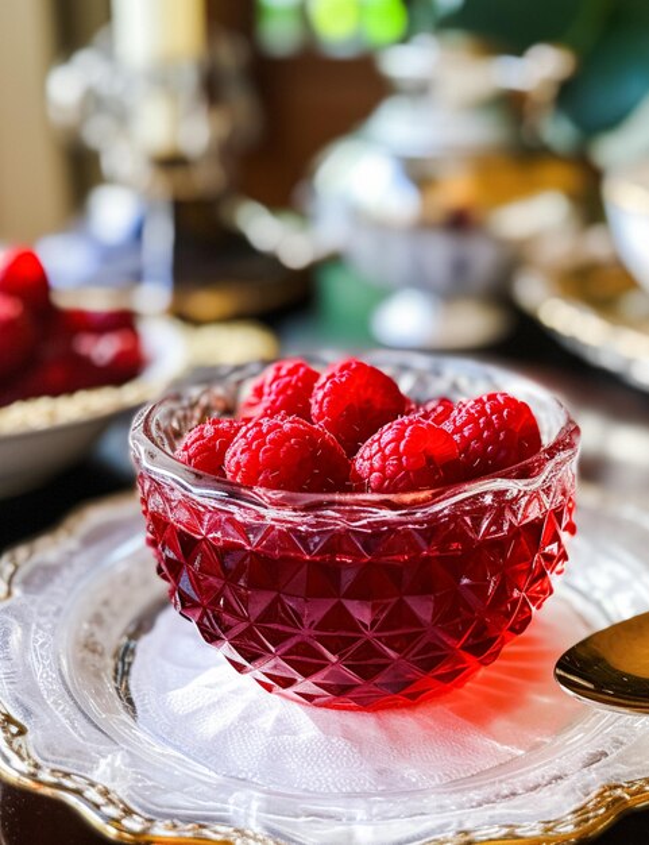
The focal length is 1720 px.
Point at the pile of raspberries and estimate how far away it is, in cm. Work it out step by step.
Pixel: (356, 433)
Endpoints: (189, 433), (540, 436)
Span in the image = √((540 − 189)² + (436 − 433)²) = 351 px
Physical span ≈ 7.0 cm
Depth = focal length × physical span ÷ span in the image = 1720 × 7.0 ÷ 351 = 34.3 cm
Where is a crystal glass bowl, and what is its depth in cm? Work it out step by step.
Pixel: (358, 551)
Endpoints: (155, 555), (564, 551)
Span in the image = √((564 − 155)² + (555 − 551)²) = 409 px
Physical span ≈ 7.9 cm
Depth = focal length × physical span ÷ span in the image = 1720 × 7.9 ÷ 409 = 33.2 cm
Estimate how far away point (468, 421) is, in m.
0.343
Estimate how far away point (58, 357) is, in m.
0.492
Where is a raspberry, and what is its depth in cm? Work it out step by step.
Pixel: (286, 456)
Endpoints: (230, 448), (348, 466)
Span in the image = √((348 − 230)² + (466 − 448)²) = 119 px
Physical span ≈ 2.3 cm
Depth = focal length × physical span ÷ span in the image = 1720 × 2.3 ÷ 119 = 33.2 cm
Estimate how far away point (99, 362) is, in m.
0.499
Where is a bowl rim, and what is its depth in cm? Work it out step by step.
Pixel: (348, 500)
Endpoints: (134, 455), (579, 439)
Span in the image = √((579 − 134)² + (455 − 439)²) = 445 px
Physical span ≈ 8.5 cm
Depth = focal length × physical span ÷ span in the image = 1720 × 8.5 ÷ 445 = 32.9 cm
